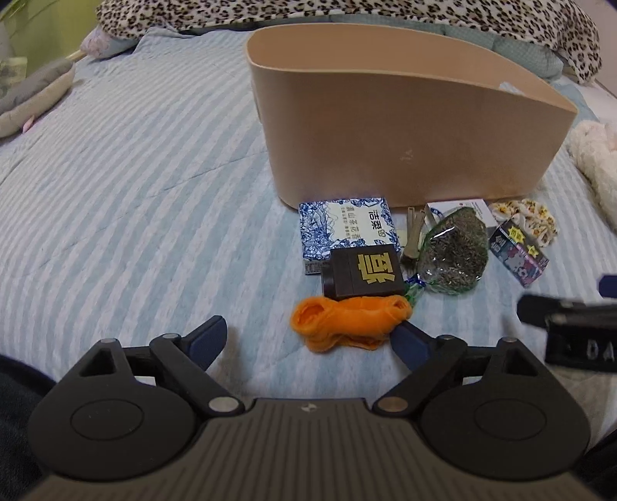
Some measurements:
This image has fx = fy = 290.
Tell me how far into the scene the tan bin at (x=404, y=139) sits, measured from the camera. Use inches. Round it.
about 6 inches
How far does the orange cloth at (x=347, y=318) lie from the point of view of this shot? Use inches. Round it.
about 6 inches
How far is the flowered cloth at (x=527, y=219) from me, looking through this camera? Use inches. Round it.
about 8 inches
